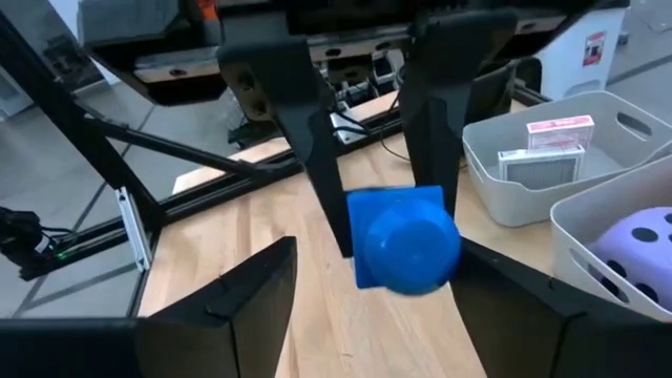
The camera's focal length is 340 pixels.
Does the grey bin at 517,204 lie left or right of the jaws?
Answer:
Right.
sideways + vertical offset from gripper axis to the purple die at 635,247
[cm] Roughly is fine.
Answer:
23 cm to the right / 8 cm down.
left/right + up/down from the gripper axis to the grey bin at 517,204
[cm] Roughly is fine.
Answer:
19 cm to the right / 9 cm down.
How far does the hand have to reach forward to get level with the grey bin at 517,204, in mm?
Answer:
262 mm.
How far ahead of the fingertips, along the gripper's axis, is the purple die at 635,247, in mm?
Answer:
140 mm.
